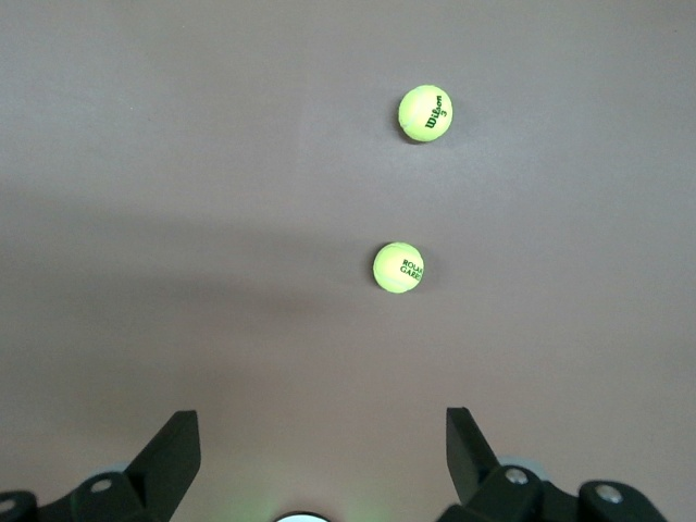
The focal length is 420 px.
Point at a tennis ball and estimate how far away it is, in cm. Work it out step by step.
Pixel: (426, 106)
Endpoints: (425, 85), (425, 140)
Span in the image = 140 − 85 = 55 px
Real span ≈ 6.6 cm
Distance from the camera = focal length × real span / span in the image = 420 × 6.6 / 55 = 50.4 cm
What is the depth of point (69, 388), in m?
0.662
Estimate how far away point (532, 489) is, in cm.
9.9
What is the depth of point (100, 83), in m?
0.569
